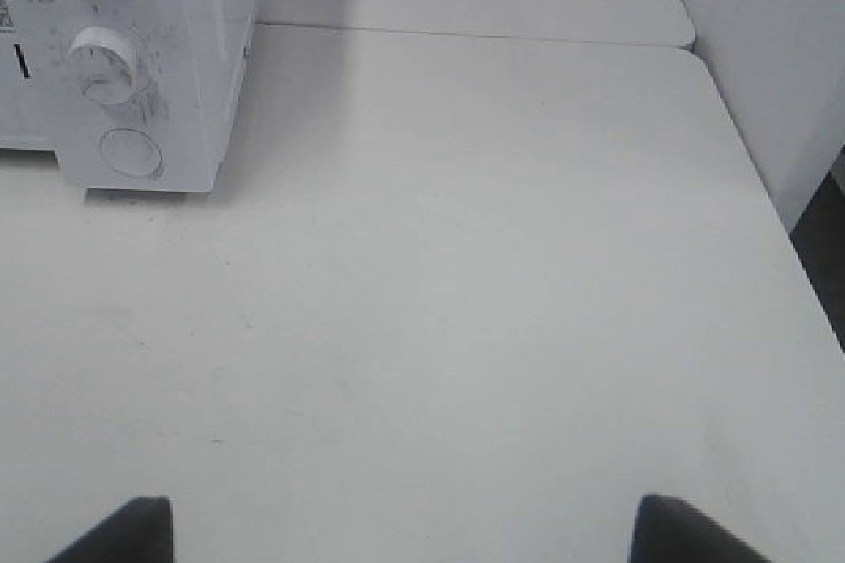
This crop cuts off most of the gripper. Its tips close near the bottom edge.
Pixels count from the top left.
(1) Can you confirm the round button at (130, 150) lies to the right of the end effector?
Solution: No
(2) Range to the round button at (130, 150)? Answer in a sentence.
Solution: The round button at (130, 150) is at a depth of 48.2 centimetres.
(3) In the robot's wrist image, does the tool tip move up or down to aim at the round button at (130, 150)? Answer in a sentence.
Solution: Going by the hand-eye camera, the hand must shift toward the round button at (130, 150) up.
